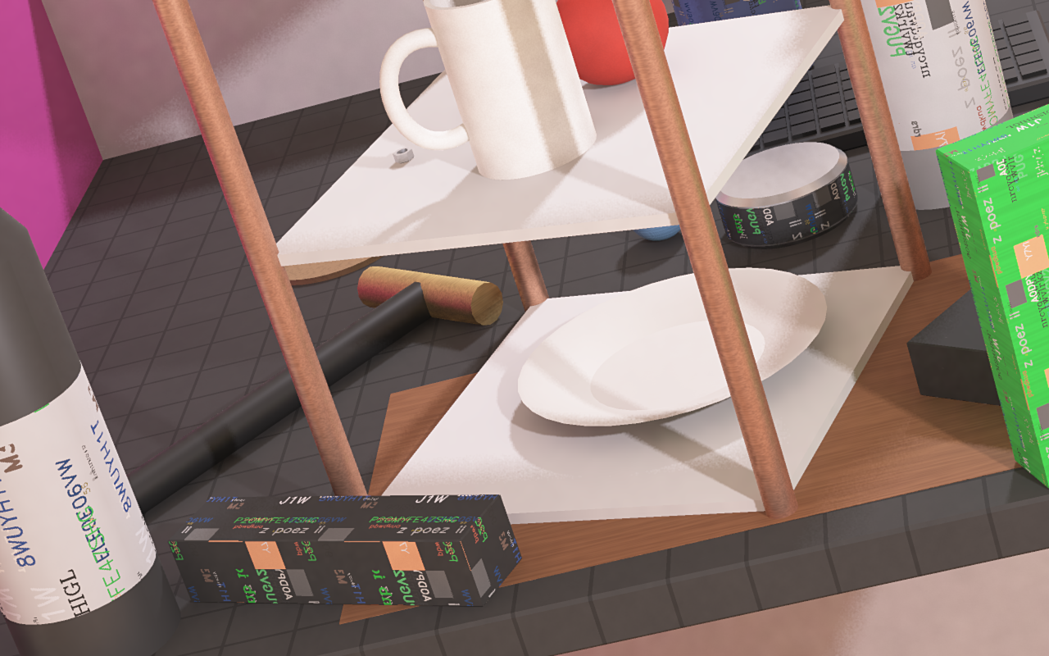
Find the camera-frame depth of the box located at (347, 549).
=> 1.49 metres
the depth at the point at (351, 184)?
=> 1.57 metres
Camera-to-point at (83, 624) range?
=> 1.51 metres
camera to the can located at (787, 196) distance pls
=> 1.74 metres
